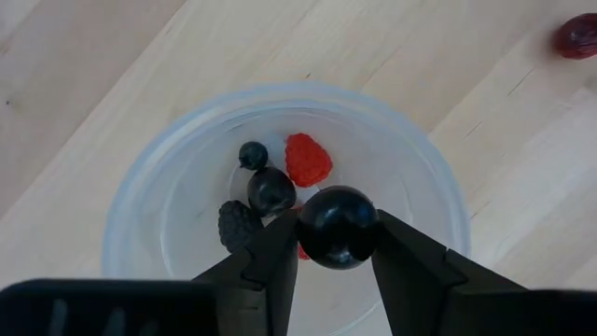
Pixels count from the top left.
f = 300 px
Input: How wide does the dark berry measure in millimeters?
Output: The physical width of the dark berry comes out to 23 mm.
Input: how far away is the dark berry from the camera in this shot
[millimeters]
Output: Seen from the camera, the dark berry lies at a depth of 90 mm.
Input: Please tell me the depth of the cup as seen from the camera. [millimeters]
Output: Along the camera's viewing axis, the cup is 175 mm out.
